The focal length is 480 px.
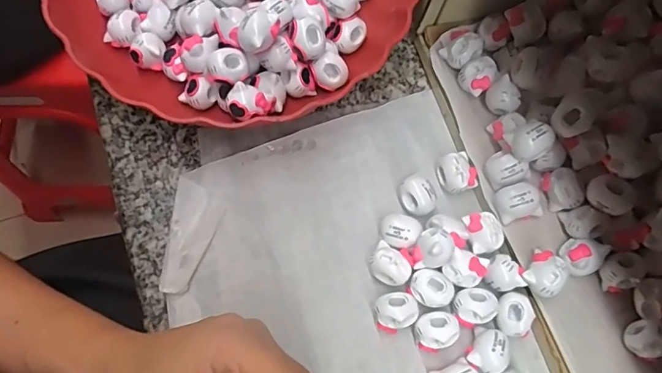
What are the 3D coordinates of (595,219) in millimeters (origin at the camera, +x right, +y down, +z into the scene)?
(159, 20, 287)

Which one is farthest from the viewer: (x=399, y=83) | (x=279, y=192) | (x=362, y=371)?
(x=399, y=83)

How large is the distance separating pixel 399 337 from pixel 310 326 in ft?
0.176

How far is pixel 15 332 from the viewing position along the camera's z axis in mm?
237

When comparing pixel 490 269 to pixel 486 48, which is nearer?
pixel 490 269

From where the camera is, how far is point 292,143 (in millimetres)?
318

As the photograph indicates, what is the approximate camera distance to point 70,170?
1206mm

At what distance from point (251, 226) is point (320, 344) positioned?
0.083 meters

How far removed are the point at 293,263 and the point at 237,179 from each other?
0.214 ft

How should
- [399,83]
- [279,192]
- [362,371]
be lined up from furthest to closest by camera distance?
[399,83] > [279,192] > [362,371]

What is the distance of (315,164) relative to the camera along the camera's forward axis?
1.033ft

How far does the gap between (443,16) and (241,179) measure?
17.8 cm

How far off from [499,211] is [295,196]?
0.127 m

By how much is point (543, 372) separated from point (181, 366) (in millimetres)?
213

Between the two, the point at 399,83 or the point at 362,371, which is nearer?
the point at 362,371

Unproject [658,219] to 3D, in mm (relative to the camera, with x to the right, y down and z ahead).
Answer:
(189, 19, 277)

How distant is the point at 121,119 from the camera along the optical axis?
32.0cm

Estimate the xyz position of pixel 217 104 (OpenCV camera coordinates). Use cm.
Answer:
(-7.6, -5.5, 32.0)

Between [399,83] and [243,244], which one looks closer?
[243,244]

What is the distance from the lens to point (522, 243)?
29.7 cm

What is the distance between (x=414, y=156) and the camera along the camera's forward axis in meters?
0.321

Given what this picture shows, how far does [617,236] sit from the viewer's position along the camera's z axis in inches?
11.52

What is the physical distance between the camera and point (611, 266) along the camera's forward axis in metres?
0.286
